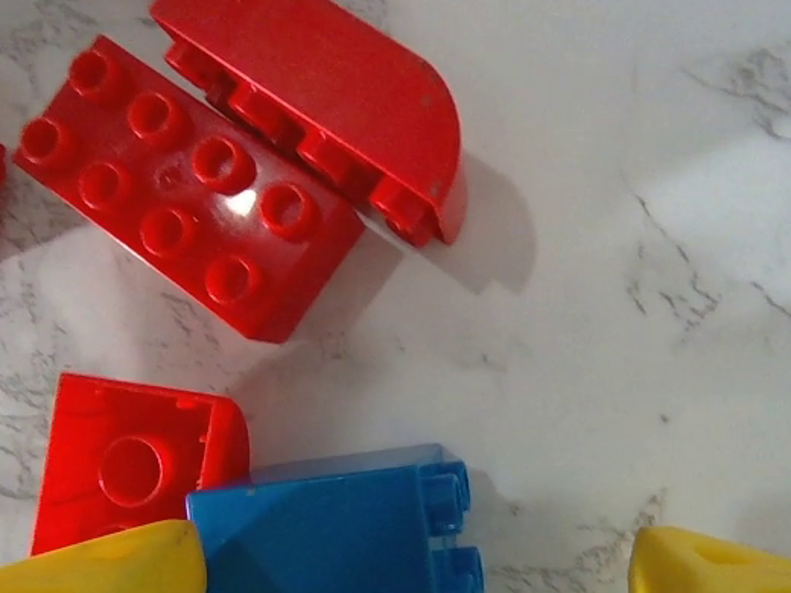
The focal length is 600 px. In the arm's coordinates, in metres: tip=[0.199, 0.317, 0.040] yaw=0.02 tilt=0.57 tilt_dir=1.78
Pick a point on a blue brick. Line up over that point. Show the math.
Blue brick: at (330, 570)
Going straight down, the gripper lands at: (417, 555)
Gap right in the image ≈ -0.012 m
Gap up in the image ≈ -0.002 m
Image right, in the arm's axes = (cos(yaw), sin(yaw)) = (cos(0.02), sin(0.02)) = (1.000, 0.020)
Image up, in the arm's axes = (-sin(yaw), cos(yaw)) = (-0.020, 1.000)
Move = gap right × image right + gap up × image up = -0.012 × (1.000, 0.020) + (-0.002) × (-0.020, 1.000) = (-0.012, -0.002) m
Target = tip + move = (0.199, 0.317) + (-0.012, -0.002) = (0.187, 0.315) m
Distance to move = √((-0.012)² + (-0.002)²) = 0.012 m
Lined up already (within 0.02 m)? 0.012 < 0.02, so yes
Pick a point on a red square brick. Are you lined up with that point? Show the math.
Red square brick: at (131, 462)
Going straight down, the gripper lands at: (417, 555)
Gap right in the image ≈ -0.053 m
Gap up in the image ≈ 0.012 m
Image right, in the arm's axes = (cos(yaw), sin(yaw)) = (cos(0.02), sin(0.02)) = (1.000, 0.020)
Image up, in the arm's axes = (-sin(yaw), cos(yaw)) = (-0.020, 1.000)
Move = gap right × image right + gap up × image up = -0.053 × (1.000, 0.020) + 0.012 × (-0.020, 1.000) = (-0.053, 0.011) m
Target = tip + move = (0.199, 0.317) + (-0.053, 0.011) = (0.146, 0.328) m
Distance to move = √((-0.053)² + 0.011²) = 0.054 m
Lined up (within 0.02 m)? 0.054 ≥ 0.02, so no
